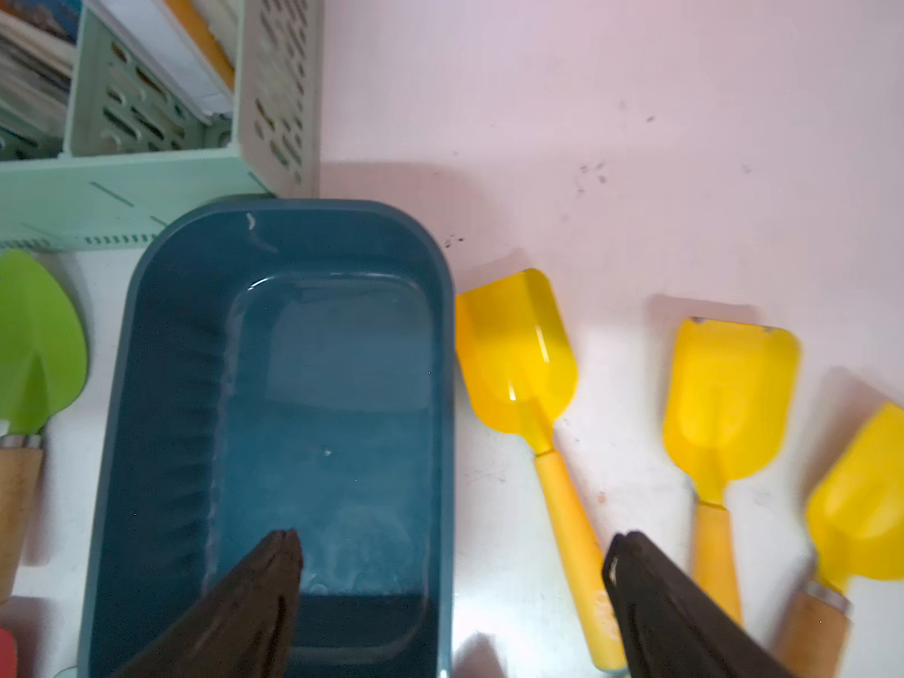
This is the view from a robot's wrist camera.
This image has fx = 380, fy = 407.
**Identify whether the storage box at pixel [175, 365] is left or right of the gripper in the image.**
left

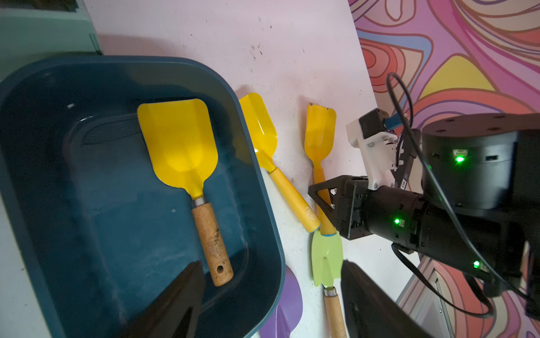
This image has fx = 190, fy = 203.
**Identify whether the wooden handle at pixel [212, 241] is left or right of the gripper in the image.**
left

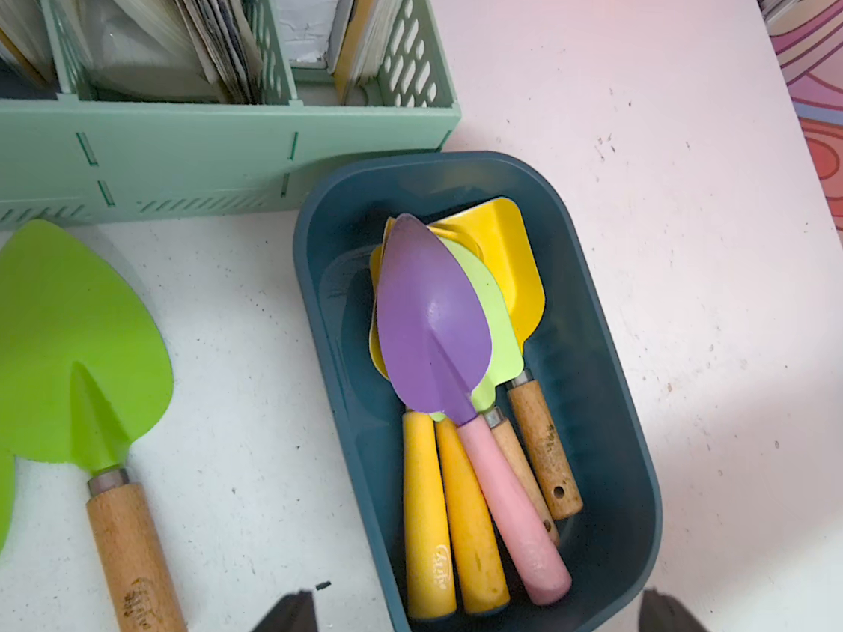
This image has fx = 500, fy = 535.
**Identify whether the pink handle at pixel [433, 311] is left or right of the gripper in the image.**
left

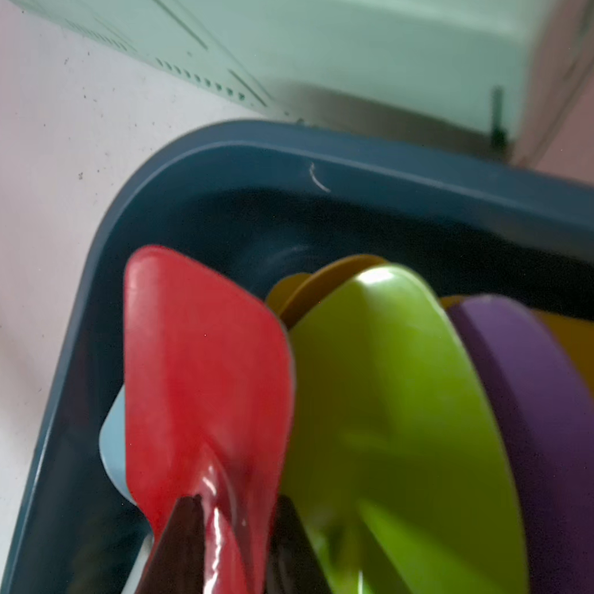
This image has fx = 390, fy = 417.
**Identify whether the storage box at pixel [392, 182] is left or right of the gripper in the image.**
right

